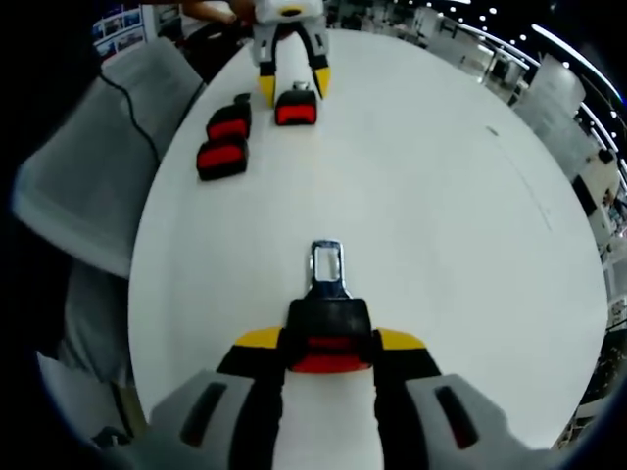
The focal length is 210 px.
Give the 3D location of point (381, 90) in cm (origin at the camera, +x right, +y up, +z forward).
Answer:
(11.5, 28.3, 30.6)

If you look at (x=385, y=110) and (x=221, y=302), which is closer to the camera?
(x=221, y=302)

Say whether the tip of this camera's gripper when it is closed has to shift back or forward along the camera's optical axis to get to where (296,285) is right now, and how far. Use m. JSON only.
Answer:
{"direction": "forward", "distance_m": 0.020}

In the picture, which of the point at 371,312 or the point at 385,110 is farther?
the point at 385,110

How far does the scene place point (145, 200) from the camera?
0.19 metres

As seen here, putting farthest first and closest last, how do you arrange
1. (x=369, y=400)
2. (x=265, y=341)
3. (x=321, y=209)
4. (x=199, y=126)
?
(x=199, y=126) > (x=321, y=209) > (x=369, y=400) > (x=265, y=341)

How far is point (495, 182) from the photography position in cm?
21.7

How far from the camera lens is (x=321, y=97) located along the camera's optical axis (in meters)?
0.24

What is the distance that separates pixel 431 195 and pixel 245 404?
223 mm

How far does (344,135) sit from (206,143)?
0.16m

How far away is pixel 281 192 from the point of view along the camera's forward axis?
0.18 meters

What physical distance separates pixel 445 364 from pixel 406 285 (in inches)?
3.03

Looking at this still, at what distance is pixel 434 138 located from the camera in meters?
0.24

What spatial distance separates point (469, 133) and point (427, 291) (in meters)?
0.33

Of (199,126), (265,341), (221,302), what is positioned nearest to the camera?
(265,341)

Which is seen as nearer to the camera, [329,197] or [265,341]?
[265,341]

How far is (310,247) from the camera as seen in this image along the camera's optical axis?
15.9cm

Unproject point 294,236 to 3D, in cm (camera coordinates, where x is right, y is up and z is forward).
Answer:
(-2.1, 0.2, 16.2)

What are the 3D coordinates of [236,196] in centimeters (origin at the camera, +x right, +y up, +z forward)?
(-7.8, 4.0, 17.8)

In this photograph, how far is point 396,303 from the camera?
142 mm

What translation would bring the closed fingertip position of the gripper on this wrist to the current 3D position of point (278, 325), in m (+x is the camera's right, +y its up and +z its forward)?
(-0.033, 0.002, 0.007)

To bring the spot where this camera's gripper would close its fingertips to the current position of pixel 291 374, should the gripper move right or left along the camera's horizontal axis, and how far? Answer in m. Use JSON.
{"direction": "left", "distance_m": 0.024}

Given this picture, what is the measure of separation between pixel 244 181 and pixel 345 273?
0.419 ft

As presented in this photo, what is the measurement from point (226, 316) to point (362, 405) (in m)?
0.12

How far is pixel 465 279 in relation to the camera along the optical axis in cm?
15.2

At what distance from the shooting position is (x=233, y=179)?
18.6 centimetres

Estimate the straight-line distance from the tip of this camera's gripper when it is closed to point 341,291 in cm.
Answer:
3.0
